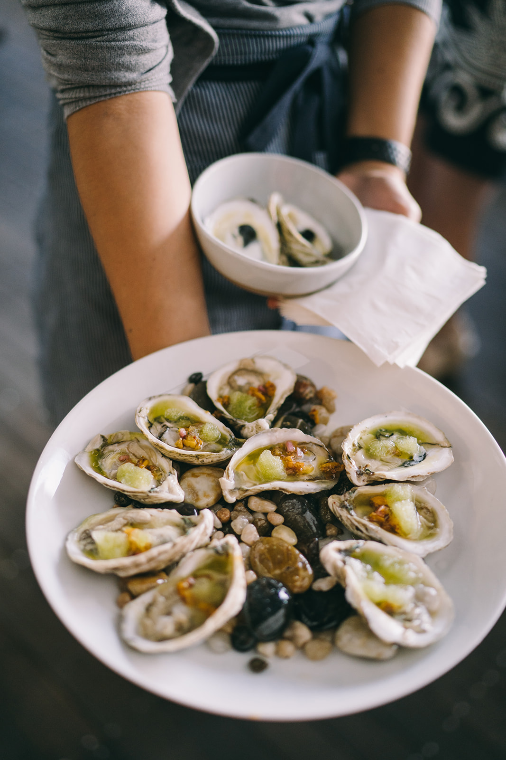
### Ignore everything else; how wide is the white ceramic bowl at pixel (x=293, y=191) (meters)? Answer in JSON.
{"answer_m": 0.133}

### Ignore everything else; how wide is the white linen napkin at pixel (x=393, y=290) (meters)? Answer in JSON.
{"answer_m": 0.128}

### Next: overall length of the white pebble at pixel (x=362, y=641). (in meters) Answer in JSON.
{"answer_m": 0.031}

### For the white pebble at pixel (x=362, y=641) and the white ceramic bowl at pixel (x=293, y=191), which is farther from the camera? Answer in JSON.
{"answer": "white ceramic bowl"}

